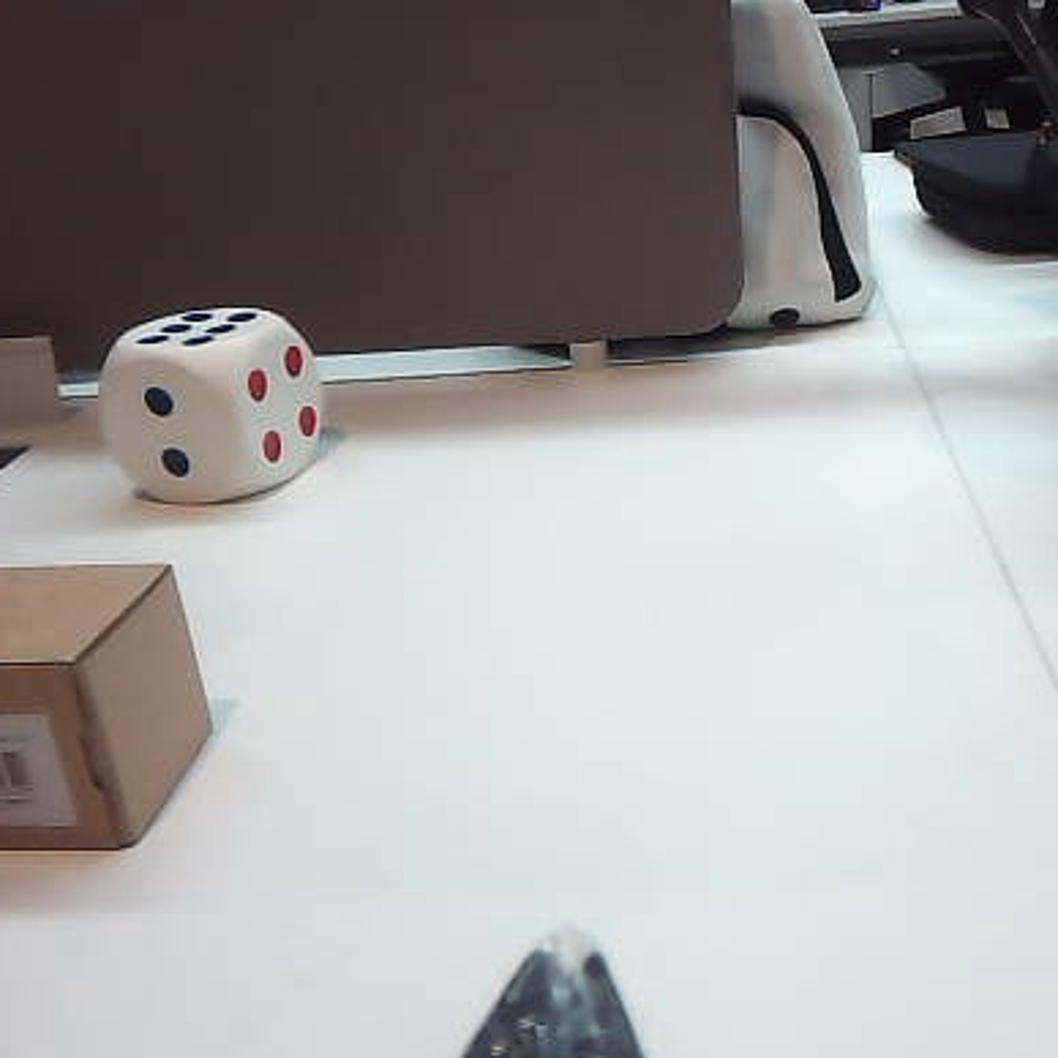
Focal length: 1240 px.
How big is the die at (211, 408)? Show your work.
Real size ≈ 10.3 cm
Edges: (211, 309), (211, 500)
Apparent size = 500 − 309 = 191 px
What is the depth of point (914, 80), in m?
3.314
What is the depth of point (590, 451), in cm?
66.3
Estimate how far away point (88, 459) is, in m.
0.702
